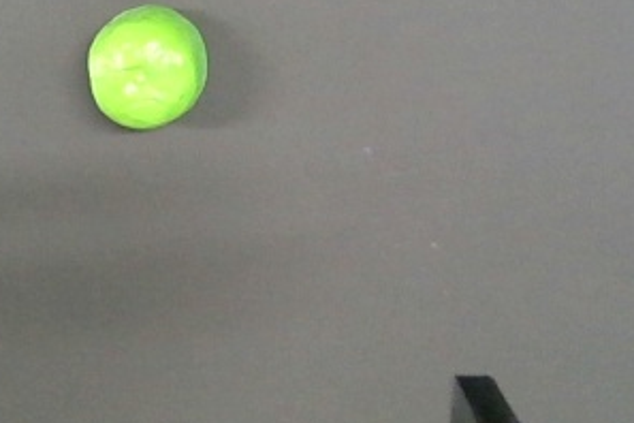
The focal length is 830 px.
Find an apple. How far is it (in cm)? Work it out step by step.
Location: (146, 67)
Endpoints: (147, 5), (147, 129)
Size in pixels = 129 − 5 = 124 px
Physical size ≈ 7.7 cm
Depth = focal length × physical size ÷ size in pixels = 830 × 7.7 ÷ 124 = 51.5 cm
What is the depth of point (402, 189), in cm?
58.3
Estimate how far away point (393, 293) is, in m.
0.599
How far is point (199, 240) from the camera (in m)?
0.591
